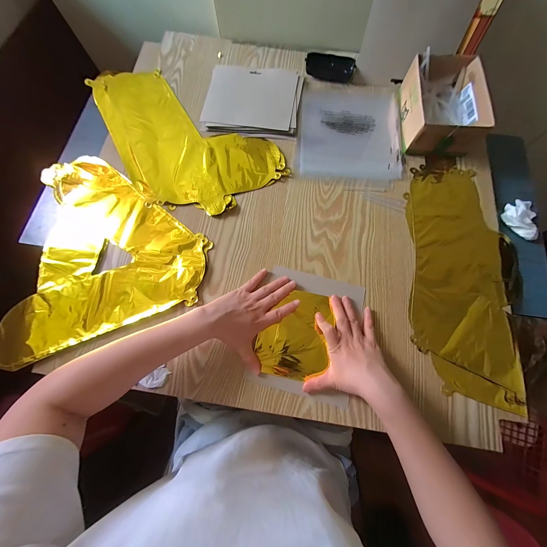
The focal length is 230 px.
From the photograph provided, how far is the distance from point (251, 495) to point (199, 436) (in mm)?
274

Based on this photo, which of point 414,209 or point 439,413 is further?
point 414,209

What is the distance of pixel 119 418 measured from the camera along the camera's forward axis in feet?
2.26

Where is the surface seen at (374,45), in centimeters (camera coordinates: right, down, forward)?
(22.0, -49.6, 50.8)

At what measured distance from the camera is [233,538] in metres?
0.18

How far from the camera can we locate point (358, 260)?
42.1 centimetres

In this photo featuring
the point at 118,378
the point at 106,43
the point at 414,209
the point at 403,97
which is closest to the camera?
the point at 118,378

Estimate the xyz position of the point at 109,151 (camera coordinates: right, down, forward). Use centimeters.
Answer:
(-35.0, -26.0, 49.8)

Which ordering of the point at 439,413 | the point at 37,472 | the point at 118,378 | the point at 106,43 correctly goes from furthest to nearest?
the point at 106,43, the point at 439,413, the point at 118,378, the point at 37,472

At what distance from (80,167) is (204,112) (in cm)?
28.7

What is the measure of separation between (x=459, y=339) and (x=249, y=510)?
1.248ft

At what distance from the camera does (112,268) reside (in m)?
0.42

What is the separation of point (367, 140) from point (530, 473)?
2.918 ft

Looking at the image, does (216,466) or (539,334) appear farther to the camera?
(539,334)

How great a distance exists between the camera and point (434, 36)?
1.604 ft

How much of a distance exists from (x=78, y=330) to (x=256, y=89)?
0.61m

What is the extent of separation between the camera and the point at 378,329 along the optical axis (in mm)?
389

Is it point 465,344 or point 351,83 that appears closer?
point 465,344

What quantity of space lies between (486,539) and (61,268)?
2.321 ft

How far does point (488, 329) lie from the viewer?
1.264 ft

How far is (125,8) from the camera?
0.73 metres

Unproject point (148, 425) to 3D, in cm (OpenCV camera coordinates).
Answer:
(-39.5, 48.0, 73.5)

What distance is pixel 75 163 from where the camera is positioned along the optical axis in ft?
1.60
